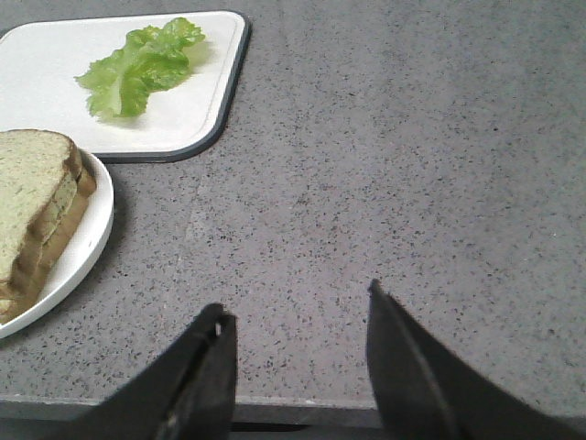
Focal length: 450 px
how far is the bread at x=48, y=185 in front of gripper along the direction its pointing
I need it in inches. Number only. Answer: 8.2
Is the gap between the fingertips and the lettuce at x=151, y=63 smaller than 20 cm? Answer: No
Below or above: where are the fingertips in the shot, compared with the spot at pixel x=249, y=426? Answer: Above
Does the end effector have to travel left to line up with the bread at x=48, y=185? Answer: Yes
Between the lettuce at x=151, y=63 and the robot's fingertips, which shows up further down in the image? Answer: The robot's fingertips
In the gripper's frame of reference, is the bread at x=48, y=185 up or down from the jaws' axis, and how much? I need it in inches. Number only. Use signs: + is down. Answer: 1.0
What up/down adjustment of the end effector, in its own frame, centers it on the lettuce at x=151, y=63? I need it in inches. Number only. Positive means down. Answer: -1.9
